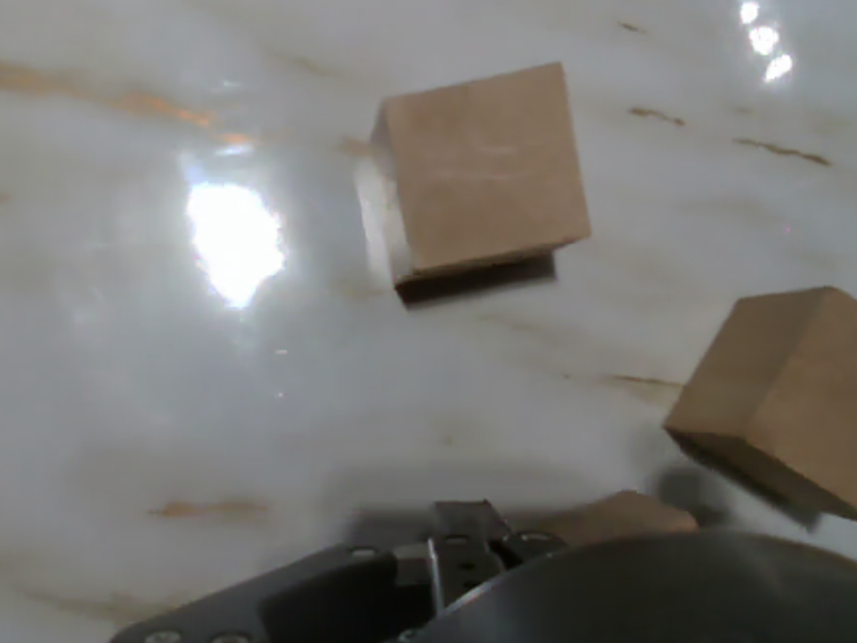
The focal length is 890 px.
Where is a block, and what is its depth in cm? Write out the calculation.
Position in the image: (474, 150)
Edge pixels: (458, 85), (490, 263)
Apparent span = sqrt((490 - 458)^2 + (263 - 85)^2) = 181 px
Physical span: about 5.8 cm
Depth = focal length * physical span / apparent span = 890 * 5.8 / 181 = 28.5 cm
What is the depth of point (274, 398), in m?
0.338
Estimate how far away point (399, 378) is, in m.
0.340
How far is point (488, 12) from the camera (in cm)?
34.9
